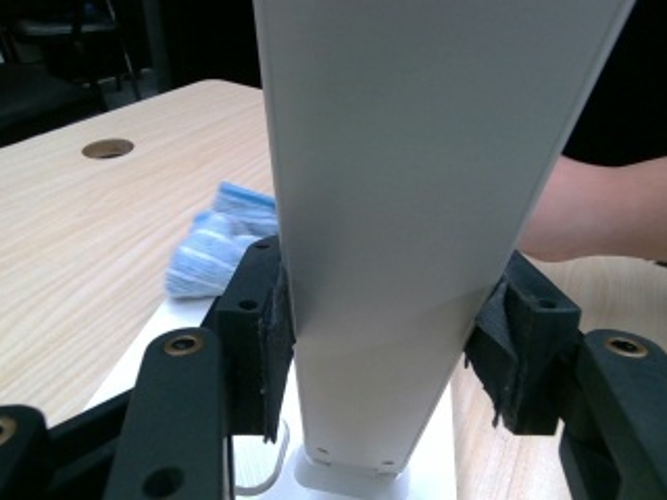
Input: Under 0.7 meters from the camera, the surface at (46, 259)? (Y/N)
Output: Y
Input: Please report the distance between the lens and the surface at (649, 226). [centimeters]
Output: 25.3 centimeters
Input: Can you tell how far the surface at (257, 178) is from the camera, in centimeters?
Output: 42.5 centimeters
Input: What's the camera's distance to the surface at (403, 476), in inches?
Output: 7.8 inches
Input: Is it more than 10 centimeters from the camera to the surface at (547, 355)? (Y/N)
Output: N
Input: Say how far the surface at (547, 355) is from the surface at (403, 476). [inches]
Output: 5.8 inches
